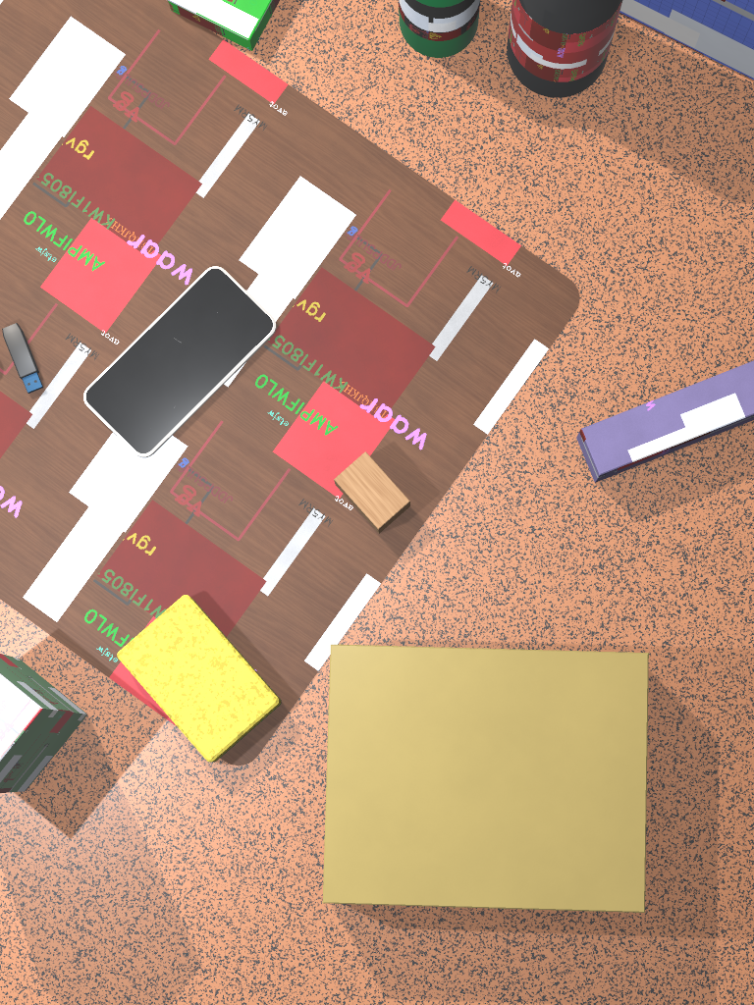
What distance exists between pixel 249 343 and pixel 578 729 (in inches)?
14.79

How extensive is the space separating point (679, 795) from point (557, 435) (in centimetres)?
27.7

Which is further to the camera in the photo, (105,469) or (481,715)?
(105,469)

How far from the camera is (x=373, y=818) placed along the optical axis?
156.0 cm

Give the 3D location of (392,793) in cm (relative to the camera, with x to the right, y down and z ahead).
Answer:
(1.0, 20.1, 156.2)

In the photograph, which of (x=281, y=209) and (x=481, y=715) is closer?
(x=481, y=715)

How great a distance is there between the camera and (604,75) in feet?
5.573

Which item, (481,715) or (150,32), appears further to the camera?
(150,32)

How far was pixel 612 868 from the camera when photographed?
1554 mm

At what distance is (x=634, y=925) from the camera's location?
1.628 m

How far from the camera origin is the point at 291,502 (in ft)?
5.466

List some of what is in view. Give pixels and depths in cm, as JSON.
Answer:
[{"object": "box", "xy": [486, 778], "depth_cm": 156.2}, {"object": "plug", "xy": [22, 357], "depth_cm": 167.1}]

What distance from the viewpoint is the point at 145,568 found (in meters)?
1.662

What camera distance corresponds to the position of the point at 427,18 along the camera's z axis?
1615 mm

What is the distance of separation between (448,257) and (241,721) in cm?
37.7

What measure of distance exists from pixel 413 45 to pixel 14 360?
37.9 cm

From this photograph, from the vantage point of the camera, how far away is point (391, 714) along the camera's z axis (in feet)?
5.145

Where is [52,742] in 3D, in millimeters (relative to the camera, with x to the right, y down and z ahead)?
(-228, 169, 1594)
